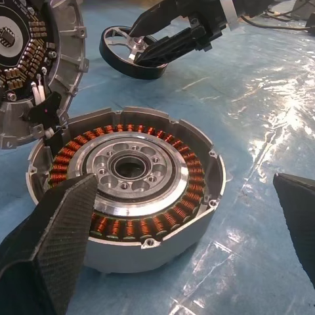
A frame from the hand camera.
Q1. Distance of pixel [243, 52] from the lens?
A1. 43.3cm

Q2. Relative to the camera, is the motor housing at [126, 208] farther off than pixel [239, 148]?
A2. no

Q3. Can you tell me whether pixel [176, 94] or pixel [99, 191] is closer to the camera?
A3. pixel [99, 191]

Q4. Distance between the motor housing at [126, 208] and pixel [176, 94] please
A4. 18.5cm

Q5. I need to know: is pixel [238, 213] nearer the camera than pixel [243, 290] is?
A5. no

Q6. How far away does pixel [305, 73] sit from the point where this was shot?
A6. 39.0cm

